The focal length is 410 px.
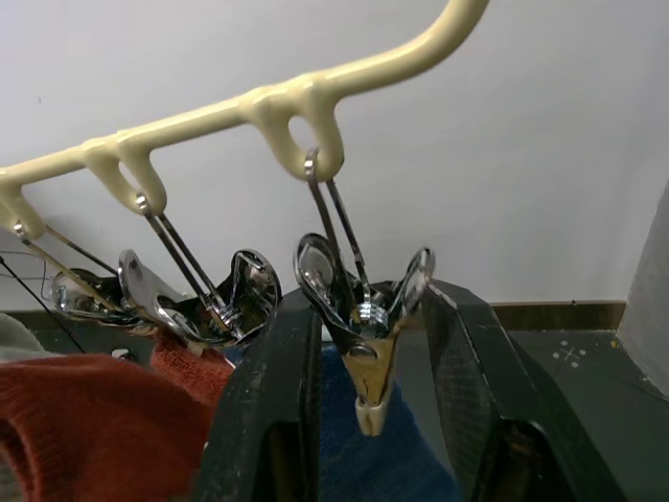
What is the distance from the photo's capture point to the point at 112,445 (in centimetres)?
12.0

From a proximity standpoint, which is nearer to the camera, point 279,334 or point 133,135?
point 279,334

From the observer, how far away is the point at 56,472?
0.344ft

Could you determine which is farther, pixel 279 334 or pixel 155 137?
pixel 155 137

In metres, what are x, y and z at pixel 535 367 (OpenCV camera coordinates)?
(0.034, 0.020, 0.067)

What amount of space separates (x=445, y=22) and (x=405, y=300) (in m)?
0.056

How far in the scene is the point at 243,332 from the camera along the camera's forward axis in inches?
4.76

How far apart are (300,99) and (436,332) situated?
0.057 meters

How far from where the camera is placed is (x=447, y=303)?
0.275 feet

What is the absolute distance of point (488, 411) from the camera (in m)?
0.063

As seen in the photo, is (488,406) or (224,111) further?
(224,111)

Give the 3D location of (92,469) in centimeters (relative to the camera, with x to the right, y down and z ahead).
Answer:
(-6.7, 6.1, 11.3)

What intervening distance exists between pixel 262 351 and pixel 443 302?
0.126 feet

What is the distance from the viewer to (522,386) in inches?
2.52

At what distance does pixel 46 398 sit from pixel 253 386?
0.081m

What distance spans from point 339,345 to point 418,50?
0.216 ft

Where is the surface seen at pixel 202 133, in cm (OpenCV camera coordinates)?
(-3.3, -2.9, 10.2)

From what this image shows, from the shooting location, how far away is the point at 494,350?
0.070 m

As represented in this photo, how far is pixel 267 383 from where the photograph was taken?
6.7cm

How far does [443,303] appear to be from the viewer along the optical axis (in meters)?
0.085
